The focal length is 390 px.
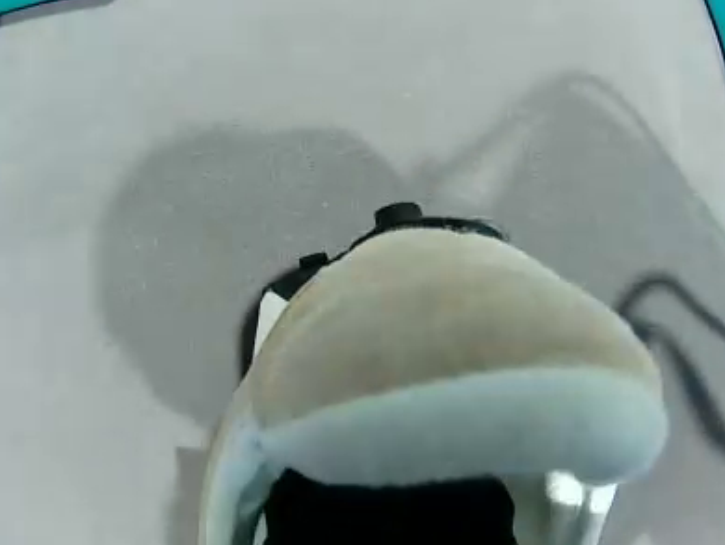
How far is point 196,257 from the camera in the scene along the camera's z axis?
14.0cm

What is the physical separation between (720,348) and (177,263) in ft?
0.900

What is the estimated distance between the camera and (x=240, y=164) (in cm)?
14.4

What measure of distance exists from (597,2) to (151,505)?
352 millimetres

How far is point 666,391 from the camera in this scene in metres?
0.145

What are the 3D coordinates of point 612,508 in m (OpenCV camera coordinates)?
(0.121, 0.115, 0.138)

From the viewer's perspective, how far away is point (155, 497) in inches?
5.07

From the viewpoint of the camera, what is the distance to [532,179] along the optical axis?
0.493 feet

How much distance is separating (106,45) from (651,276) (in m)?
0.294

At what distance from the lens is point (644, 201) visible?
0.504 ft

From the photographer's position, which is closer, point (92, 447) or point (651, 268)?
point (92, 447)

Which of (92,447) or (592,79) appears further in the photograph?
(592,79)

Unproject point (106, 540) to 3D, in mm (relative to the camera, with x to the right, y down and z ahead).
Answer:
(-124, 122, 124)

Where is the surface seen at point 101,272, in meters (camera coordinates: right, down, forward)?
(-0.108, -0.002, 0.137)

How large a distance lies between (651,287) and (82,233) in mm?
257

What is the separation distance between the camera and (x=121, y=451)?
0.130m

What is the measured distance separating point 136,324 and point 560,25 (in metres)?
0.247

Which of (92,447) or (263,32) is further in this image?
(263,32)

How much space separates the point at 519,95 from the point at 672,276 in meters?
0.116

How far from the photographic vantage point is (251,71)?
0.148 m

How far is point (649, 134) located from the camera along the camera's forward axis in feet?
0.518
